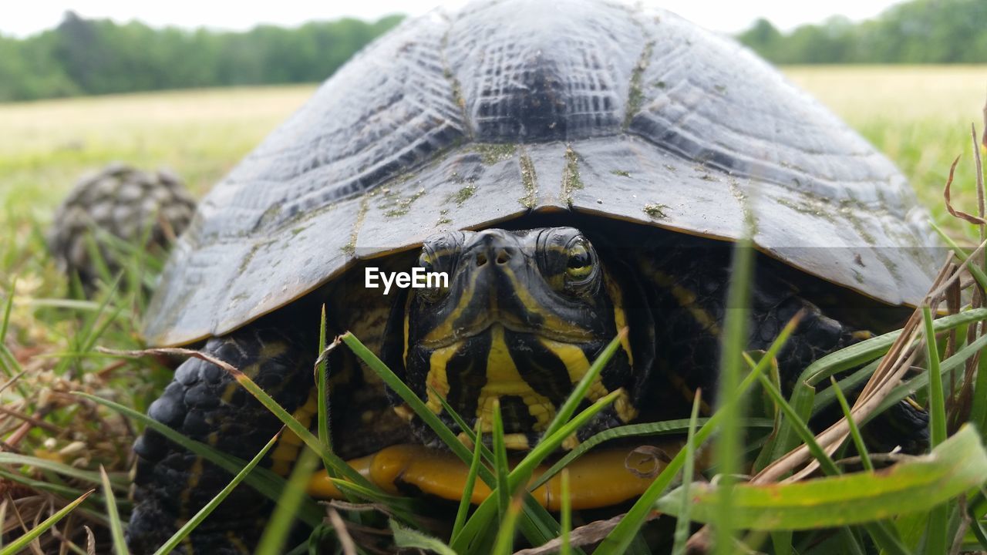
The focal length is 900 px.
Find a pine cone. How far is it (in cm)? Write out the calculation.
Position in the image: (117, 217)
Endpoints: (49, 248), (185, 189)
Size in pixels = √((185 − 49)² + (248 − 189)²) = 148 px
Physical size ≈ 5.5 cm
Distance from the camera = focal length × physical size ÷ size in pixels = 900 × 5.5 ÷ 148 = 33.4 cm
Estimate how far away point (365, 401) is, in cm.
17.7
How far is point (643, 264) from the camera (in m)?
0.166
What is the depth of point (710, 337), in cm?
15.8
